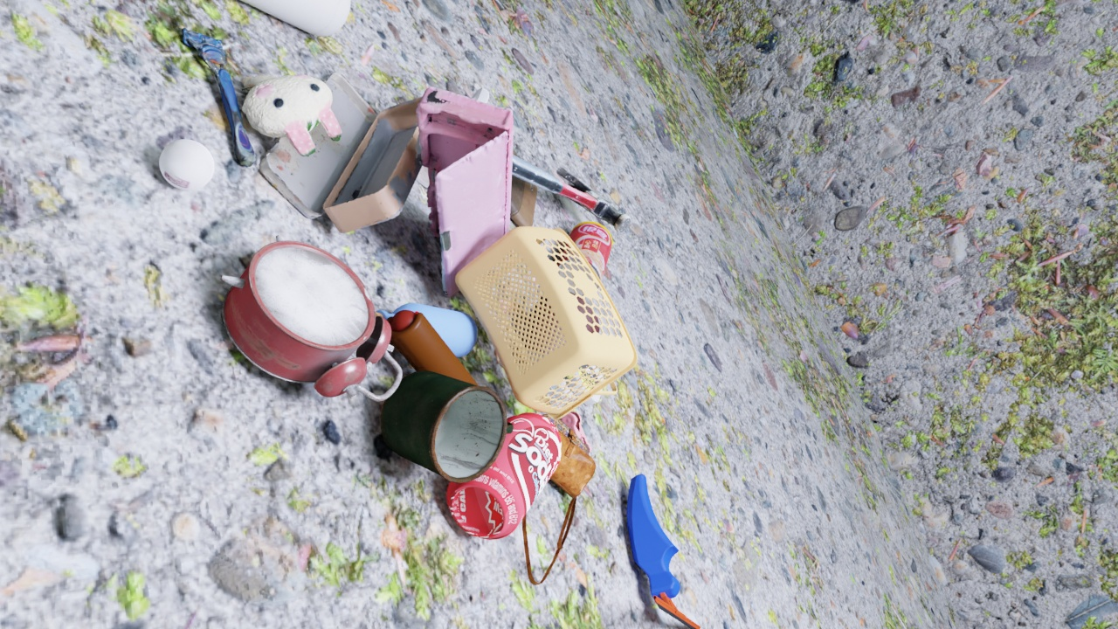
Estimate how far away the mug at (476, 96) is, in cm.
96.1
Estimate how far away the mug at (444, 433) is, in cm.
71.9
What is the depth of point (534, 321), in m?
0.806
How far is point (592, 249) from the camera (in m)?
1.136
